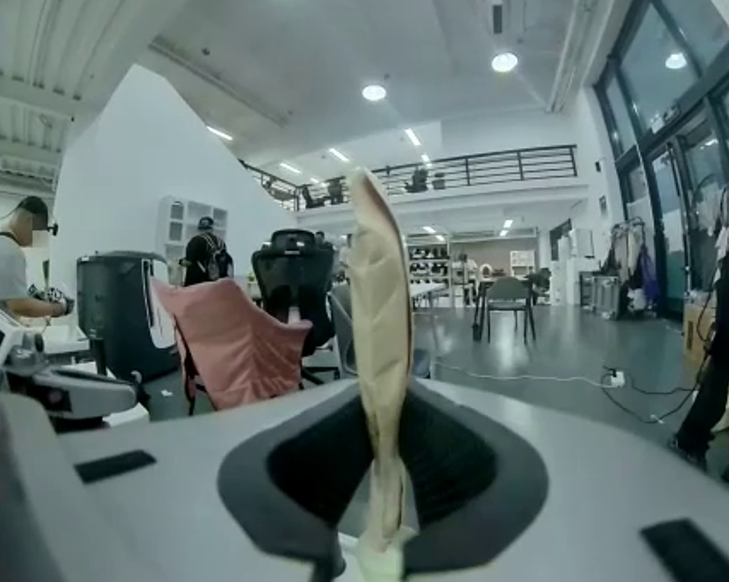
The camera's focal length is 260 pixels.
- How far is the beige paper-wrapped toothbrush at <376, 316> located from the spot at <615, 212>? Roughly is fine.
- 538cm
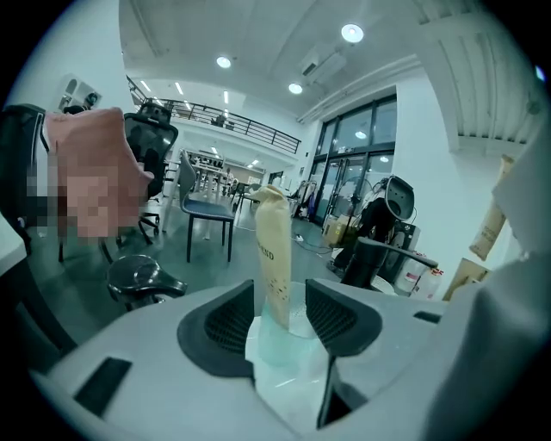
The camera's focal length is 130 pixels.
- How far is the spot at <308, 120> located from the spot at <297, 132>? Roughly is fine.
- 79cm
